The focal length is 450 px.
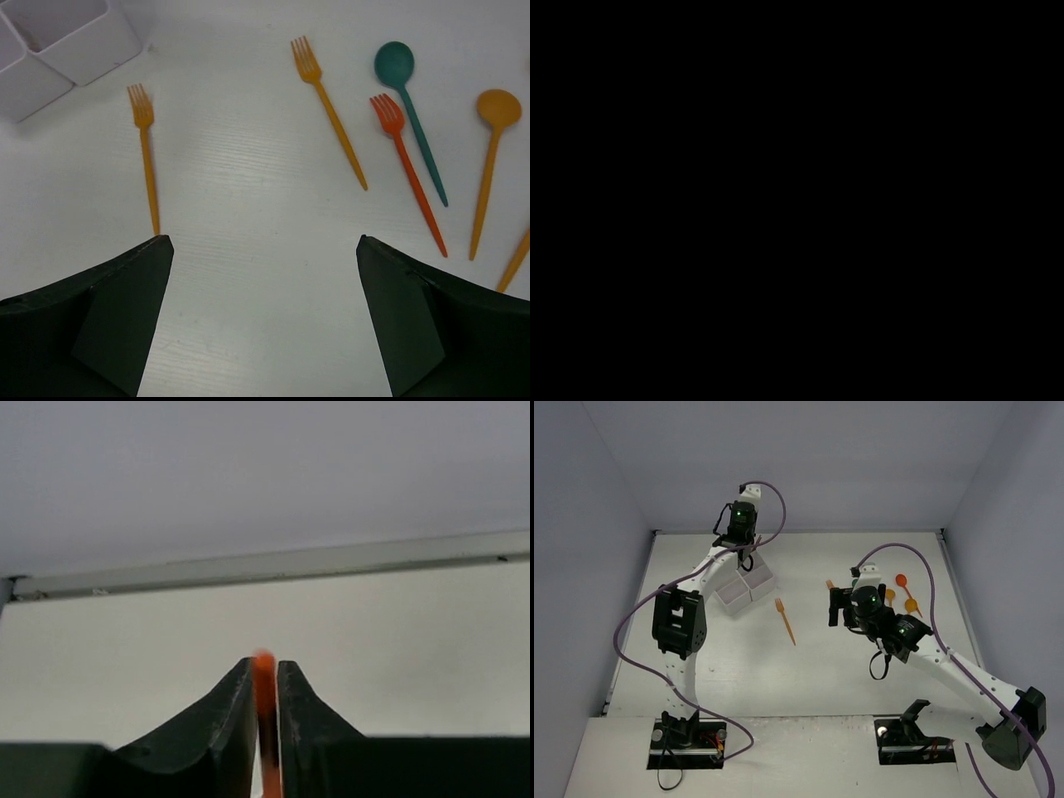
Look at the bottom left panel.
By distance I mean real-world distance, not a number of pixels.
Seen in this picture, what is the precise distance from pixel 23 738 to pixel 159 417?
1.032ft

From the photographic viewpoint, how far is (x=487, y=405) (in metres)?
0.251

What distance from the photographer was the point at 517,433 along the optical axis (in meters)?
0.266

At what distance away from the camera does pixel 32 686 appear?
1.426ft

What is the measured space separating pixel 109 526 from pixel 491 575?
1.042 ft

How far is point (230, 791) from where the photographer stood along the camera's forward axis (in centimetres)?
9.4

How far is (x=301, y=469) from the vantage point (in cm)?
31.4

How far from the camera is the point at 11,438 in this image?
31.0cm

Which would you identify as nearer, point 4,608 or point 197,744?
point 197,744

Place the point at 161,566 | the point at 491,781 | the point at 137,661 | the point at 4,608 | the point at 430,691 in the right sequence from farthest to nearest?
1. the point at 4,608
2. the point at 161,566
3. the point at 137,661
4. the point at 430,691
5. the point at 491,781

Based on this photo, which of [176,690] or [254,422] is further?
[176,690]

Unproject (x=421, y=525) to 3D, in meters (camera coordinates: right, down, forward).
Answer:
(0.126, -0.060, 0.359)

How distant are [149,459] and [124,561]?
0.537 ft

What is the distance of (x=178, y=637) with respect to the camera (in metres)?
0.404

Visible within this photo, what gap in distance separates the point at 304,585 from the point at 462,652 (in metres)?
0.136

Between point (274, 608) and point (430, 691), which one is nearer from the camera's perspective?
point (430, 691)

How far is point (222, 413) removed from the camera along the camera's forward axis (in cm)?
27.5

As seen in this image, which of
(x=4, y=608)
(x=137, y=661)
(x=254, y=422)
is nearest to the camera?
(x=254, y=422)

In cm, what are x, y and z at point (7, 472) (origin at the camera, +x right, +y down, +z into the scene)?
(-19.1, -9.4, 34.4)

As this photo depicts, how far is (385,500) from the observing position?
1.103 feet

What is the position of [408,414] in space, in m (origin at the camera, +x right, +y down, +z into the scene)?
(0.084, -0.108, 0.262)

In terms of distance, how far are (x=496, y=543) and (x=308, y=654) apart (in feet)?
0.569

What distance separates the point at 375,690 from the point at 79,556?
12.33 inches
